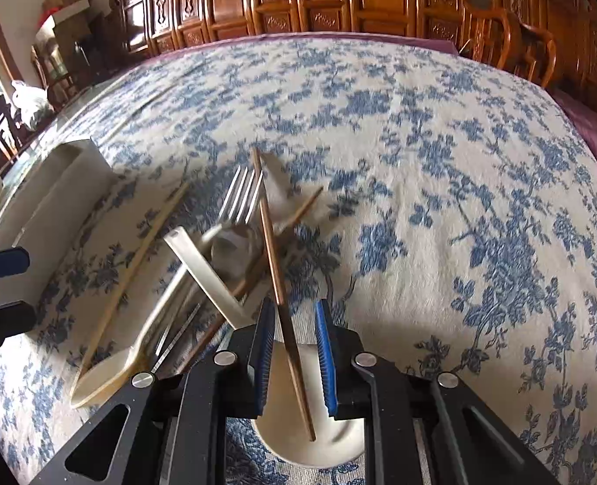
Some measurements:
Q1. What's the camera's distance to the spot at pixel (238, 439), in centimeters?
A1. 10.4 cm

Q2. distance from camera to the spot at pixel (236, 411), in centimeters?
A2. 6.4 cm

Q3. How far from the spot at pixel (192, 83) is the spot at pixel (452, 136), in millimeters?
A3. 387 mm

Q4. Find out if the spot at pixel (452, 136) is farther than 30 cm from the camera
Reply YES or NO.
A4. NO

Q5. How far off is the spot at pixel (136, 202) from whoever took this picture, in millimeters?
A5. 209 mm

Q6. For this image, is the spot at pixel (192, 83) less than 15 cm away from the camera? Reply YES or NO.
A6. NO

